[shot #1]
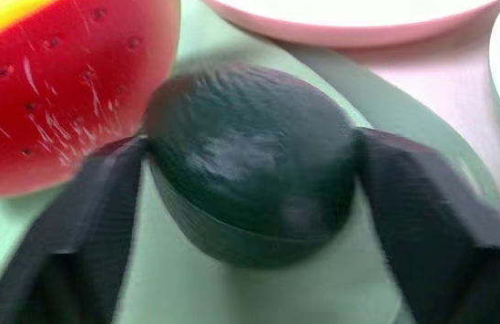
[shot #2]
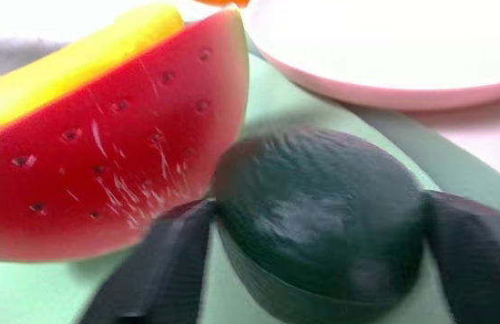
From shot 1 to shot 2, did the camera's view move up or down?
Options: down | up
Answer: up
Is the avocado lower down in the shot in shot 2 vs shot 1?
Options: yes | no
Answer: yes
